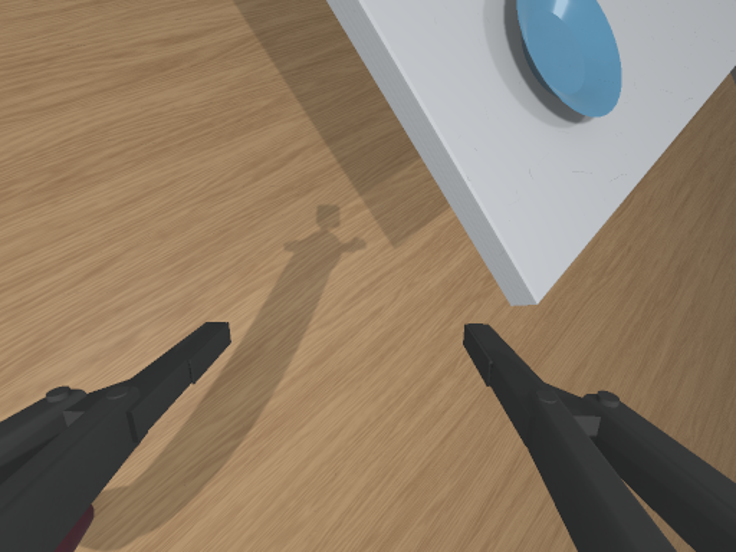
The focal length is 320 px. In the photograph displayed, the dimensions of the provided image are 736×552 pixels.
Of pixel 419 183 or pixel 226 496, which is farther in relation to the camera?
pixel 419 183

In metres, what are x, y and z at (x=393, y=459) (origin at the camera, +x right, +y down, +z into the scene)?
(0.089, 0.649, 1.148)

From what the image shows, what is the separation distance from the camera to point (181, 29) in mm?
1021

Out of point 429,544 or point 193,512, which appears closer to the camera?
point 193,512

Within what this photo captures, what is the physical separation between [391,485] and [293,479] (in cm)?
35.4

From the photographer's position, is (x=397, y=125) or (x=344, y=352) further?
(x=397, y=125)

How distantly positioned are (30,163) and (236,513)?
1.08m

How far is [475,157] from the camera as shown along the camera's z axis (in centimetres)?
25.0

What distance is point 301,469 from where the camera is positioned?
1.01 meters

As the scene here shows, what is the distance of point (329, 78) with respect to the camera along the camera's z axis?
1.23 meters

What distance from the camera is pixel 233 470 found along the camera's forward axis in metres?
0.93

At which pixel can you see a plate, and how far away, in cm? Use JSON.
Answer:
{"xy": [572, 52], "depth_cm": 32.1}

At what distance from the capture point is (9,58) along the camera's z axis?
0.83 meters

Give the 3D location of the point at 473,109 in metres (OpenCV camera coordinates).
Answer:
(0.083, -0.131, 0.256)

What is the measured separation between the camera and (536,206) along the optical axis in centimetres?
27.4

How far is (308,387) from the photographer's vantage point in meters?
1.05

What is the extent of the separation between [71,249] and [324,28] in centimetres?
114.2

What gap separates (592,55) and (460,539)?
4.982 feet
